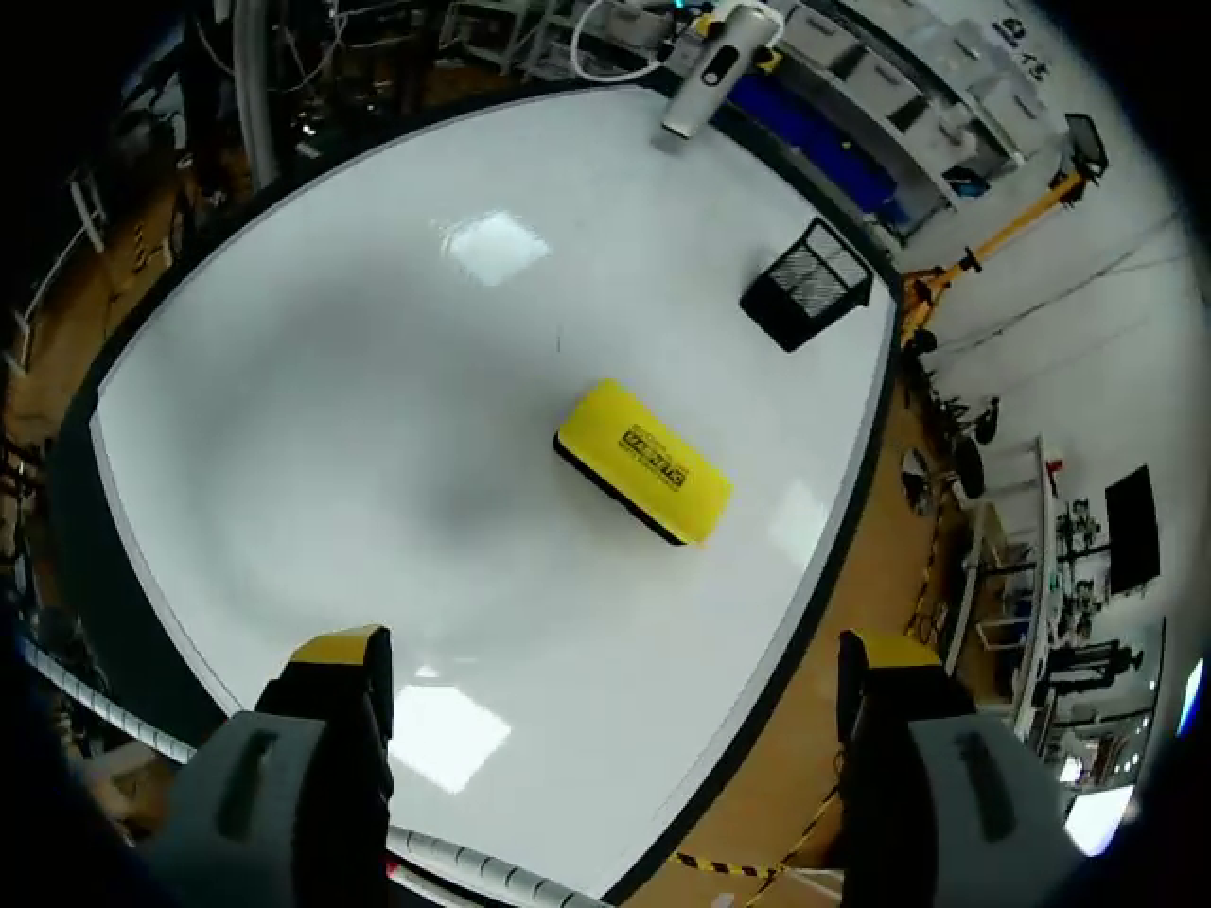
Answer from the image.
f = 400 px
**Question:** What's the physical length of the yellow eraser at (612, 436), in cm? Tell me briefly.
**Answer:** It comes to about 10.9 cm.

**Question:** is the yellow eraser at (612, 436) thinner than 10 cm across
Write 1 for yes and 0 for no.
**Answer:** 1

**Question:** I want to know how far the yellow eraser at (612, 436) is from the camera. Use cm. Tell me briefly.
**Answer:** That's 23.0 cm.

